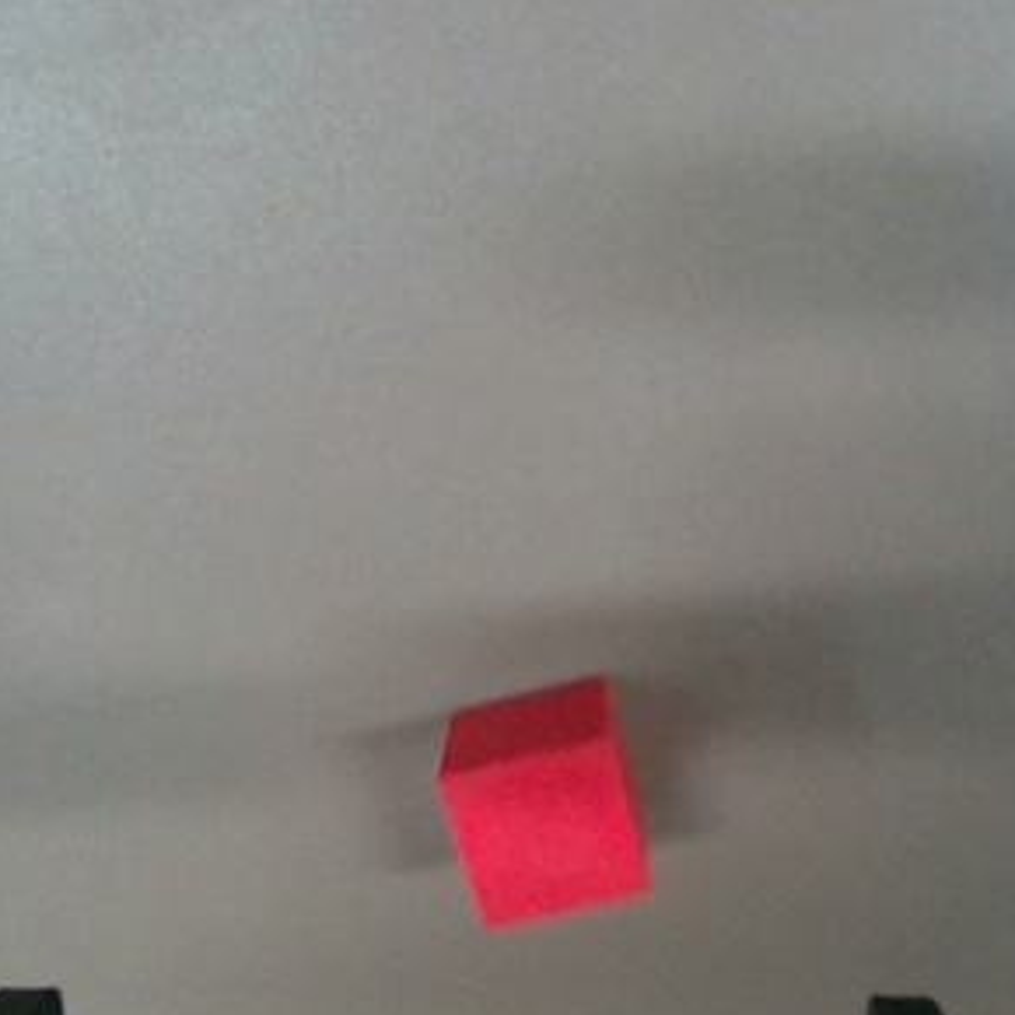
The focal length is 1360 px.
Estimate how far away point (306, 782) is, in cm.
29.3
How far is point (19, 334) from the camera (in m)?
0.267
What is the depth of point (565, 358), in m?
0.267
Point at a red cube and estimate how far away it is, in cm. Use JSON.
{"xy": [537, 796], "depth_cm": 25.7}
